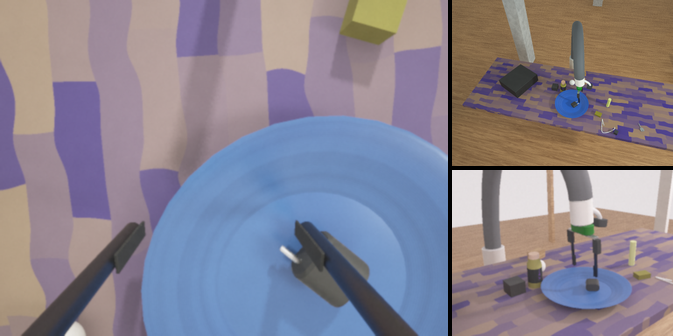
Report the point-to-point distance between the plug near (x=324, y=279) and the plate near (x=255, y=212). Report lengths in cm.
About 5.9cm

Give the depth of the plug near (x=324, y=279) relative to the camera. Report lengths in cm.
About 13.2cm

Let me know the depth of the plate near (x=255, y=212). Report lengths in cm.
About 15.3cm

